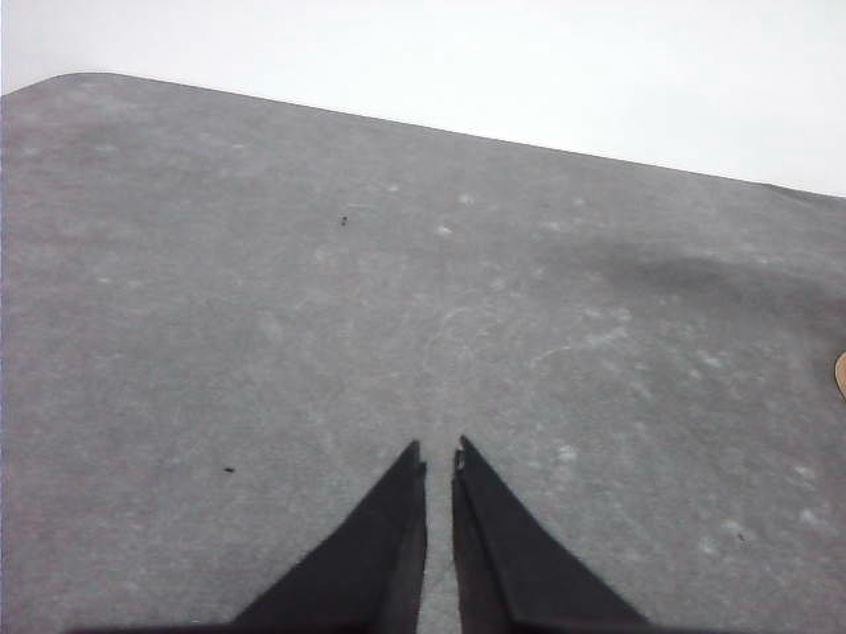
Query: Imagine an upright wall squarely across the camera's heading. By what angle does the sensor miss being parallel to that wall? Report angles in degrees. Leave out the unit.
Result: 33
